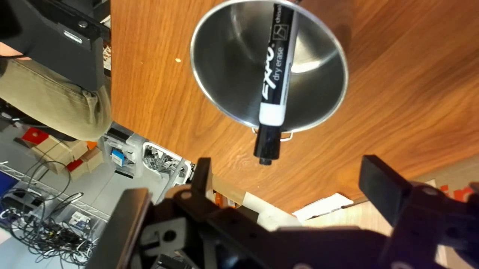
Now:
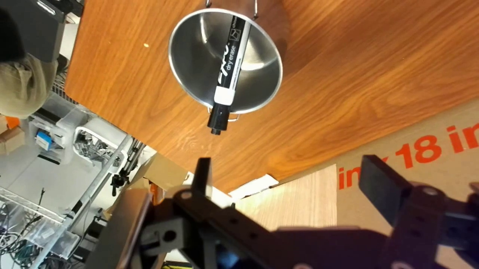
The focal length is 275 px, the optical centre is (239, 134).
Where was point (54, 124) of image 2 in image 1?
[124, 142]
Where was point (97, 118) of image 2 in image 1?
hidden
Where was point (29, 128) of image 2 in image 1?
[105, 147]
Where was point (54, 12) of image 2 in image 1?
[80, 41]
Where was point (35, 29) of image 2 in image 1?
[77, 60]
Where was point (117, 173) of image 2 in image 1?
[183, 183]
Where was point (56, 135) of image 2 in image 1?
[127, 151]
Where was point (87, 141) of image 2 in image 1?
[153, 155]
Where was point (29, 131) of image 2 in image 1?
[105, 150]
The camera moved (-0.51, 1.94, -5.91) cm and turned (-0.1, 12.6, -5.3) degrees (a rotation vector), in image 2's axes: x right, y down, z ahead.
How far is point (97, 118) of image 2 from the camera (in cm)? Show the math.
Same point in image 1: hidden, so can't triangulate
Depth ≈ 148.2 cm
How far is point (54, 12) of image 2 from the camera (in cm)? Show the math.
Same point in image 1: (80, 41)
Lens distortion: small
Without the rotation = (80, 41) rotated by (0.1, -12.6, 5.3) degrees = (-2, 5)
Parallax in x = -2 - 54 = -56 px
Pixels from centre = -2 - 239 = -241 px
Depth = (focal length × move right - pixels from centre × move ahead) / parallax = (275 × (-0.51) - (-241) × (-5.91)) / (-56) = (-140.25 - 1424.31) / (-56) = -1564.56 / (-56) = 27.9 cm
